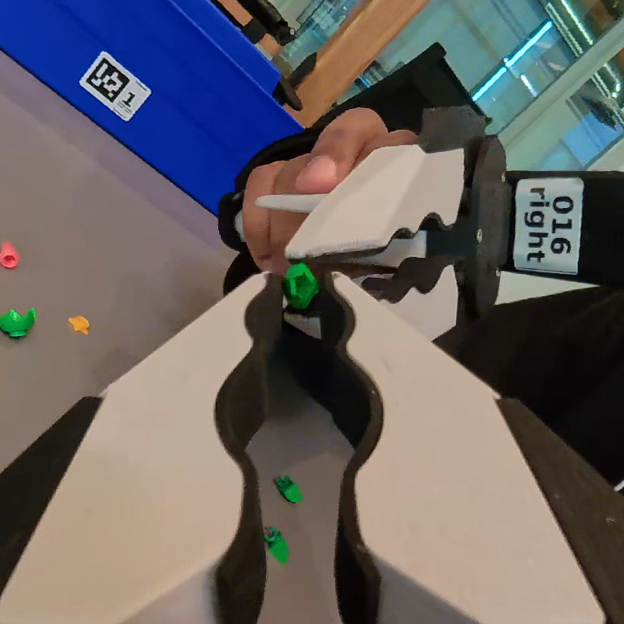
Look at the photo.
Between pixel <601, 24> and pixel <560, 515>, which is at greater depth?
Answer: My answer is pixel <601, 24>.
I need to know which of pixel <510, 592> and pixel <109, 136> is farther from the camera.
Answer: That would be pixel <109, 136>.
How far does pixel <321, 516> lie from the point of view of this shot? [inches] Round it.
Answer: Approximately 12 inches.
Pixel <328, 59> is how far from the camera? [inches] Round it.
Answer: Maybe 110 inches.
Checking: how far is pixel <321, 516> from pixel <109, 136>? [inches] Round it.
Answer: Straight line: 13 inches.
